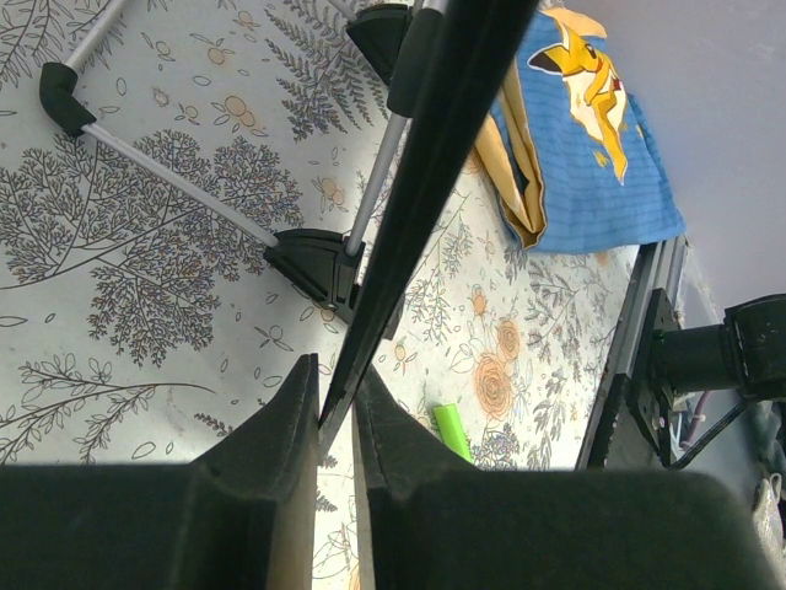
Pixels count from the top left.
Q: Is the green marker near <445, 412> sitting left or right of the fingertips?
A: Right
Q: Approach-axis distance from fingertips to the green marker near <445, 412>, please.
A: 56 millimetres
